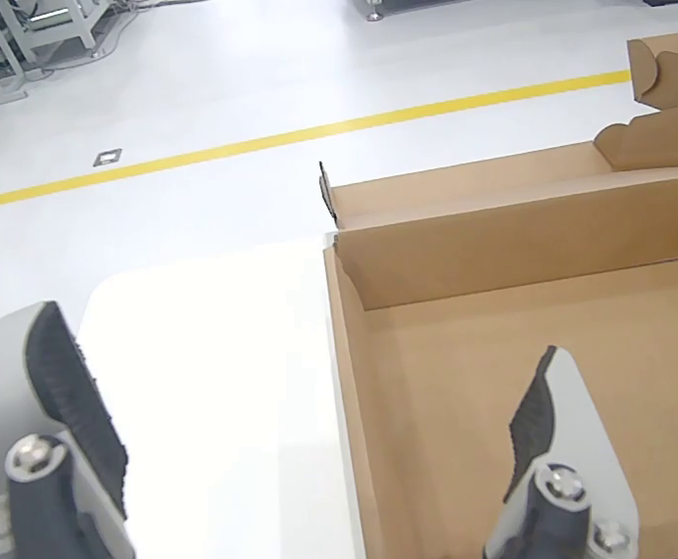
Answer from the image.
Guess how far the spot at pixel (x=131, y=393) is from the lens.
around 0.33 metres
distance camera the spot at pixel (x=91, y=21)
around 3.21 metres
Give me the range from the camera to the spot at pixel (x=46, y=68).
around 3.15 metres
What's the camera depth reading for the spot at pixel (x=404, y=252)?
around 0.34 metres
Estimate depth: the spot at pixel (x=389, y=100).
around 2.11 metres
Depth estimate for the spot at pixel (x=82, y=194), please.
around 1.94 metres
How far would I have to move to get from the spot at pixel (x=404, y=252) to the spot at pixel (x=389, y=100) in a straight line?
around 1.93 metres
